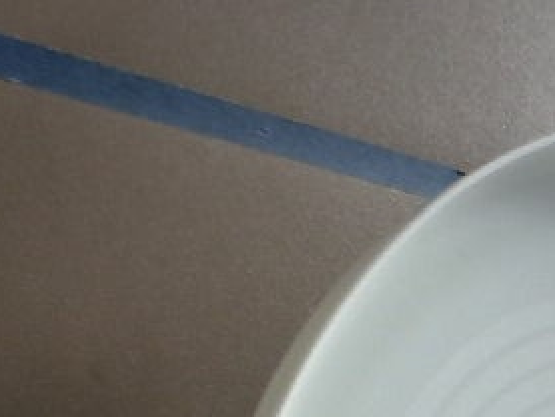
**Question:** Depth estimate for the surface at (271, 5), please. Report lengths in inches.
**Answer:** 9.6

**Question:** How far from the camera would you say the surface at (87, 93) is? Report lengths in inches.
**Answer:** 8.7

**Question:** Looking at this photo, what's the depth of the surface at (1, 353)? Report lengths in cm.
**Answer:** 20.8

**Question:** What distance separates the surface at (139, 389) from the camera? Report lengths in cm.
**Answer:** 22.4

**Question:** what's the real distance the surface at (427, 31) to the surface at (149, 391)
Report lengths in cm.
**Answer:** 12.7

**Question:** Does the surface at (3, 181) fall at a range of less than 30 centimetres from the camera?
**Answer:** yes

